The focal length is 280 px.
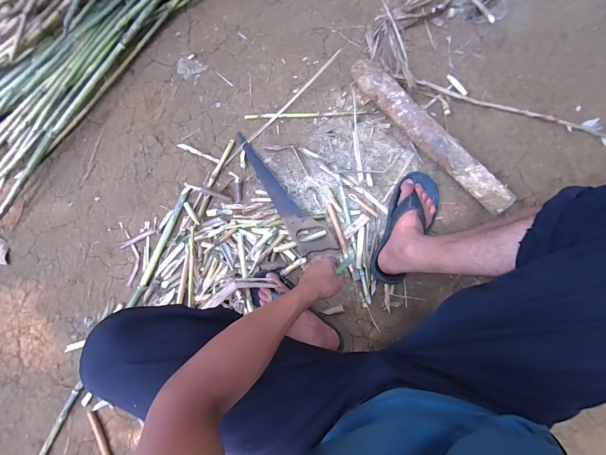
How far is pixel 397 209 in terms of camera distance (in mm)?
657

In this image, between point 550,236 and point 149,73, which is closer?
point 550,236

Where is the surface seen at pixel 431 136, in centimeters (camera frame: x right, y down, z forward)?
(30.5, -21.6, 65.5)

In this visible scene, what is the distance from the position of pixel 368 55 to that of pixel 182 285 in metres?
0.815

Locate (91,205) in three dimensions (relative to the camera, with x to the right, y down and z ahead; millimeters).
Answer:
(-657, -68, 857)

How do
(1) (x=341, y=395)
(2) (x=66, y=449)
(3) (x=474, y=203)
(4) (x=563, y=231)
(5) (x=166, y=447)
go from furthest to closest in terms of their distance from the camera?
(2) (x=66, y=449) > (3) (x=474, y=203) > (1) (x=341, y=395) > (4) (x=563, y=231) > (5) (x=166, y=447)

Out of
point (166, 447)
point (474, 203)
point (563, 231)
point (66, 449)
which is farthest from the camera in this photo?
point (66, 449)

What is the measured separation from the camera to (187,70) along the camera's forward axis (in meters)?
0.841

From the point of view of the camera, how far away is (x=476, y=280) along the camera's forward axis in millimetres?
661

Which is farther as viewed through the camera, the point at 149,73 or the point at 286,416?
the point at 149,73

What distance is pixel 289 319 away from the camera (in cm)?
41.4

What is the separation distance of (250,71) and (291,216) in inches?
18.16

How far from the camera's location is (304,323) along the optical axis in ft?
1.951

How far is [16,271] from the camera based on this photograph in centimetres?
88.5

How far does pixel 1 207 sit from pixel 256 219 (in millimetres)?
842

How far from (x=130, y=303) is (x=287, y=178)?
58.1 cm

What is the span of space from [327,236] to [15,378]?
1.062 m

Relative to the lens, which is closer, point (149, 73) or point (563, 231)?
point (563, 231)

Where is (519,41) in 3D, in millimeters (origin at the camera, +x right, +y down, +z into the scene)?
(562, -483, 715)

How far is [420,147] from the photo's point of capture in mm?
684

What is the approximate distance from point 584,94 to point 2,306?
69.01 inches

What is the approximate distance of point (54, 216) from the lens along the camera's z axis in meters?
0.874

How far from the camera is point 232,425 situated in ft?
1.253
